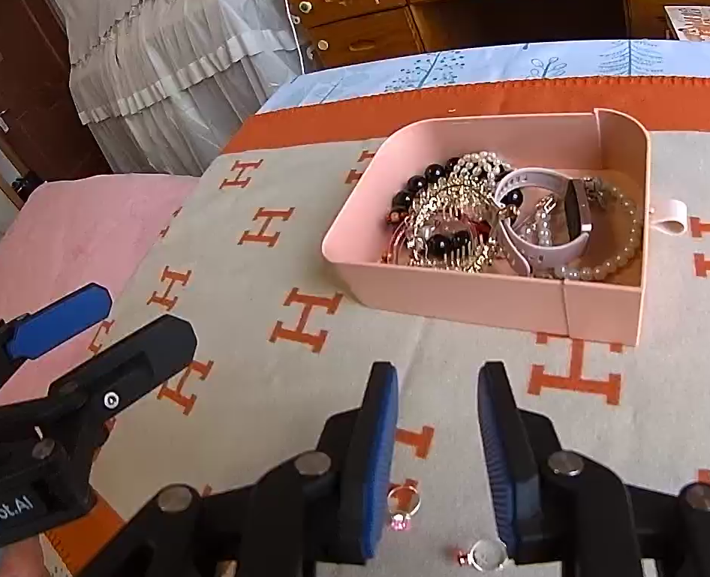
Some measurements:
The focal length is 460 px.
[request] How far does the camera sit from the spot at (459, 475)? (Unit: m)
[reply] Looks like 0.199 meters.
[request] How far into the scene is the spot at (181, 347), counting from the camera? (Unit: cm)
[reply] It's roughly 14.4 centimeters from the lens.
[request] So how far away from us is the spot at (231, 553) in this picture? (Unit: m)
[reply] Depth: 0.069 meters.
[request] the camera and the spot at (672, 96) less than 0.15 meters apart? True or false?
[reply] False.
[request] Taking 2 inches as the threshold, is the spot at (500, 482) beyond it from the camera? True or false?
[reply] True.
